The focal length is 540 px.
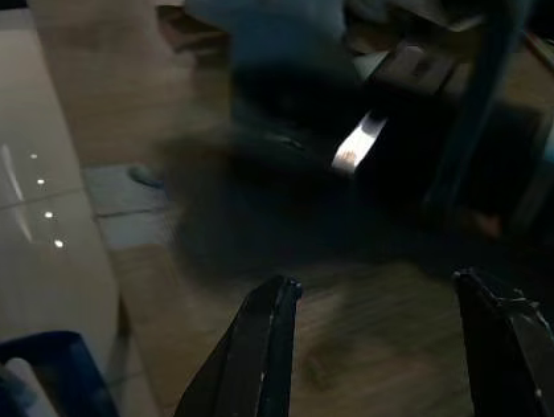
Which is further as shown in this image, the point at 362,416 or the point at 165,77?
the point at 165,77

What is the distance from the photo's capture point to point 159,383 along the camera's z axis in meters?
0.172

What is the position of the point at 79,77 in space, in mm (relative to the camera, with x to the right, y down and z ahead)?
(-103, -69, 303)

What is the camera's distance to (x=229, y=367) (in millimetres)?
78

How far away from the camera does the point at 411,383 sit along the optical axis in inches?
6.86

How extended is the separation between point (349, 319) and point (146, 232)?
8.8cm

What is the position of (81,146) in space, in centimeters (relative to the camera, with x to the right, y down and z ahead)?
(-8.7, -2.8, 25.6)

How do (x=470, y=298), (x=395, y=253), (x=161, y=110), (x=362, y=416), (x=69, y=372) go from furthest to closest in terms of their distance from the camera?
(x=69, y=372) → (x=161, y=110) → (x=395, y=253) → (x=362, y=416) → (x=470, y=298)

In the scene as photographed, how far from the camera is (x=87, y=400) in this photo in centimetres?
87.3

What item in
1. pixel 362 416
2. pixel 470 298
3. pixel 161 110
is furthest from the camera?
pixel 161 110

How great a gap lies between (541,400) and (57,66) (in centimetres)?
30.6

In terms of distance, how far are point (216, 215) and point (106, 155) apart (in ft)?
0.200

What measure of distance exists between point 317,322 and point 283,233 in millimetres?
45

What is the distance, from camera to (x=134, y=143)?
0.261 metres

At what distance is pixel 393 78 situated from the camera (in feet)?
0.726

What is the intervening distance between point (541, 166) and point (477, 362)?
0.440 feet

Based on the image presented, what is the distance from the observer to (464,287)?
0.100 metres

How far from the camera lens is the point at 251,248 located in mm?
218

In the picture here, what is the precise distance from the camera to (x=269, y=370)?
0.078 metres

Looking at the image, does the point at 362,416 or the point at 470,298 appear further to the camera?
the point at 362,416

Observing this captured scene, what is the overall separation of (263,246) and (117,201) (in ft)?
0.210

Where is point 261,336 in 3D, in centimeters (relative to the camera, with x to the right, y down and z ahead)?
(-0.2, 1.9, 8.2)

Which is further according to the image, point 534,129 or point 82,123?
point 82,123
